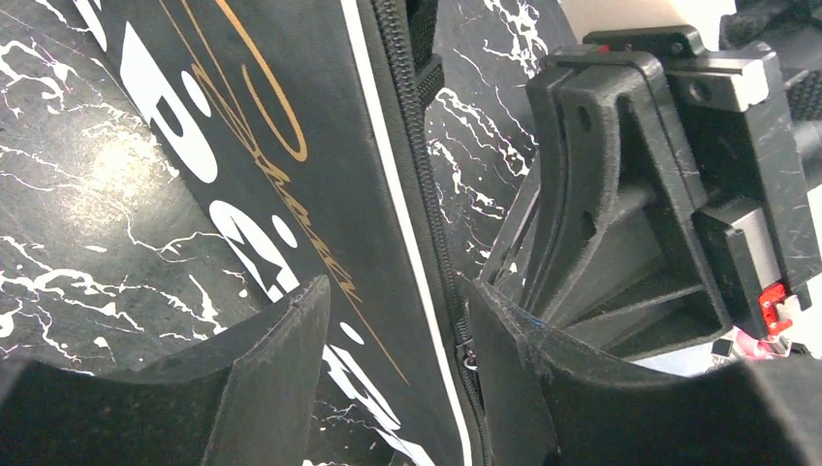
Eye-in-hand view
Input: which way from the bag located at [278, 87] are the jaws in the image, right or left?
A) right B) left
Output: A
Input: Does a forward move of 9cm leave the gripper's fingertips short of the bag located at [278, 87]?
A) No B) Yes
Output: A
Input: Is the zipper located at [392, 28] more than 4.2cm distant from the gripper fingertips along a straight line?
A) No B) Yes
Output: B
